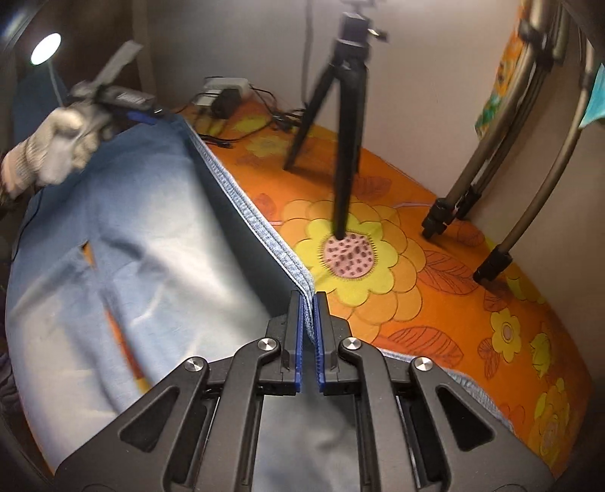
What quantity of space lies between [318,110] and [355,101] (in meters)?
0.072

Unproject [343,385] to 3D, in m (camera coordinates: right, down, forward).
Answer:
(0.013, 0.047, 0.065)

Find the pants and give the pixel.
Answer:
[265,223]

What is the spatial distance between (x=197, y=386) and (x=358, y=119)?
8.95 inches

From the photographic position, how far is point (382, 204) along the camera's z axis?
0.907 feet

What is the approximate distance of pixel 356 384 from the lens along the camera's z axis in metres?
0.064

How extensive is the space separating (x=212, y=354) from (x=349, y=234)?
0.173 metres

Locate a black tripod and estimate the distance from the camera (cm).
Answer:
(343, 126), 19.6 cm

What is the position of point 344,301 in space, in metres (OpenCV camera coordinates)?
(0.036, 0.053, 0.194)

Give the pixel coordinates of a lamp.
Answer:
(45,47)

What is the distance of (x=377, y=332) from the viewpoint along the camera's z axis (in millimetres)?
179

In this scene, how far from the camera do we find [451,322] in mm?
186

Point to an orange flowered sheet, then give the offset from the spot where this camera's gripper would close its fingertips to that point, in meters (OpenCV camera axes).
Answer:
(435, 303), offset (0.129, 0.026, 0.069)

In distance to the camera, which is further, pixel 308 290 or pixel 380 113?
pixel 380 113

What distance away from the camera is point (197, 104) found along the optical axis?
1.373 feet

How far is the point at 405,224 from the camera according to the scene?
25.9 cm

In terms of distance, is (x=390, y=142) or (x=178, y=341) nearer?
(x=178, y=341)

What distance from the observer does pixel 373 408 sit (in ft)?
0.157

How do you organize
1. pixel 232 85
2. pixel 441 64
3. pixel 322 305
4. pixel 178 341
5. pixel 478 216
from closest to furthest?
1. pixel 322 305
2. pixel 178 341
3. pixel 441 64
4. pixel 478 216
5. pixel 232 85

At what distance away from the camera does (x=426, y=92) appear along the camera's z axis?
230 millimetres
